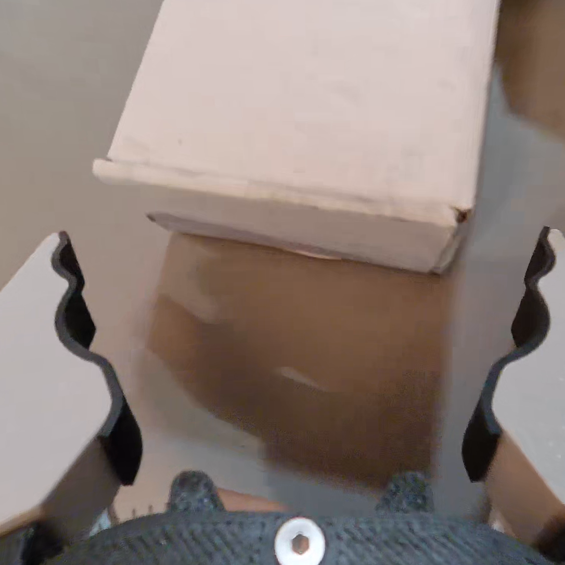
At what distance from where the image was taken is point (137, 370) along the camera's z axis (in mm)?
166

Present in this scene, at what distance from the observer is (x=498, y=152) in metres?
0.16

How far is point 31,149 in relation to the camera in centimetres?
20.0

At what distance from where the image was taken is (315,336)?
155mm

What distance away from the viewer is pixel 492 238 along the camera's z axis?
5.90 inches

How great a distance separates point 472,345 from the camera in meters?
0.14

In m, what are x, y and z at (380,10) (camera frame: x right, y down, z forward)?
(0.029, -0.081, 0.118)

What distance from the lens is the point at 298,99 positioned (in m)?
0.12

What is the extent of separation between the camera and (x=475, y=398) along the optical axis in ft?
0.46

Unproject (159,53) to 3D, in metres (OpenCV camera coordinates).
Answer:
(-0.038, -0.072, 0.130)

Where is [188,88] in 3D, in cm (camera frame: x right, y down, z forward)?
(-2.8, -5.9, 12.5)

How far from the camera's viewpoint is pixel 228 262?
16.8 cm

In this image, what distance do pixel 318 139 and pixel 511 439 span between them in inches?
3.31
